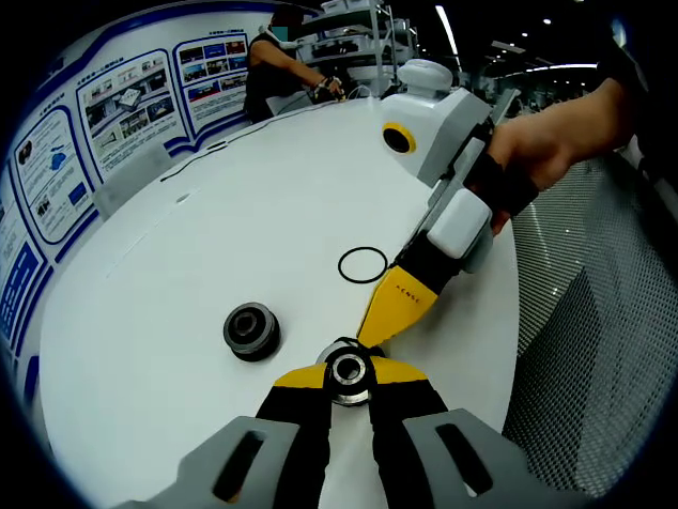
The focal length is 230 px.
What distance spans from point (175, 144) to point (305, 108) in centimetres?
137.1

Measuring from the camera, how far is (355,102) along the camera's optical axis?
1.23 meters

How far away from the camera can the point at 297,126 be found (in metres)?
0.75

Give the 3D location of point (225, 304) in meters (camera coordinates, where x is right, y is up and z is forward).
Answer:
(-0.106, -0.046, 0.189)

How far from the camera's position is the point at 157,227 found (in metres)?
0.34

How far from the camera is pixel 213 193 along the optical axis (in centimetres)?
39.0

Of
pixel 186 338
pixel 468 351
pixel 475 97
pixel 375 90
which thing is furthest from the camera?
pixel 375 90

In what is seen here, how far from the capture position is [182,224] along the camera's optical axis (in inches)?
12.72

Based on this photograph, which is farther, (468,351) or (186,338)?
(186,338)

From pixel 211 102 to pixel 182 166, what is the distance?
170.6 cm

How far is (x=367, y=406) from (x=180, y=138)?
8.030 feet

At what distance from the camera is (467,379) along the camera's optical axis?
11.6 cm

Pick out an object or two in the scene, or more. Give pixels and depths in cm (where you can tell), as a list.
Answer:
- table [275, 200]: 31.5 cm
- loose black rubber ring [364, 265]
- small metal wheel [348, 369]: 12.2 cm

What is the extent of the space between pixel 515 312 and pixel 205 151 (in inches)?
43.12

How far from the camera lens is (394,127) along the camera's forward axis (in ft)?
0.44

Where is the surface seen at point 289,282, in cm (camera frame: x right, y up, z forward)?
(-4.5, -2.5, 19.9)

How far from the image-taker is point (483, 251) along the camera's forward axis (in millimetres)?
109

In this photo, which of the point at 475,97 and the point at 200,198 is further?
the point at 200,198
